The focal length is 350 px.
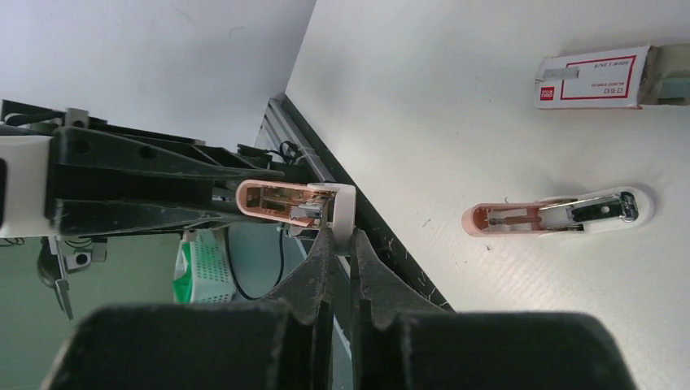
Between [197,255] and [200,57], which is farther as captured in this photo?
[197,255]

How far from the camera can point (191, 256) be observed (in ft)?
2.755

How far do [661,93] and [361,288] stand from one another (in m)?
0.243

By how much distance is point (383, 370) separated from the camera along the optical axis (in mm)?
43

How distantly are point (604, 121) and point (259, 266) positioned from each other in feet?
2.154

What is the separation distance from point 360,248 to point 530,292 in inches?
8.54

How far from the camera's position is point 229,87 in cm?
76.8

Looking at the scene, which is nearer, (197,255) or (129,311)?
(129,311)

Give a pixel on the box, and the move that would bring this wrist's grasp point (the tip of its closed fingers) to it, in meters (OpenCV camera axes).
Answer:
[594,76], offset (0.169, -0.098, 0.086)

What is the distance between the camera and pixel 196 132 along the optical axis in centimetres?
79.6

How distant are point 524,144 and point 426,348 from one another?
0.298 m

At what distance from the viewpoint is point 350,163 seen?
20.02 inches

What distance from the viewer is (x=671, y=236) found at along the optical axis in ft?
0.675

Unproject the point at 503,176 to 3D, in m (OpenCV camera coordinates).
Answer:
(0.134, -0.016, 0.302)

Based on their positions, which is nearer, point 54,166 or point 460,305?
point 54,166

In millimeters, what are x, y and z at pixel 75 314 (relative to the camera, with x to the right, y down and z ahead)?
(-774, 337, 981)

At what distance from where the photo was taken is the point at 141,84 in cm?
69.8

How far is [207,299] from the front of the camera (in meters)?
0.791
